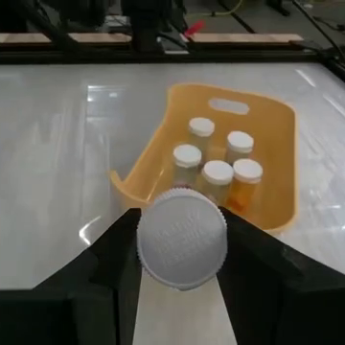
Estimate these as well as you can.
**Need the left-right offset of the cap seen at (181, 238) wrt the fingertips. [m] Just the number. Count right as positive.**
-0.003

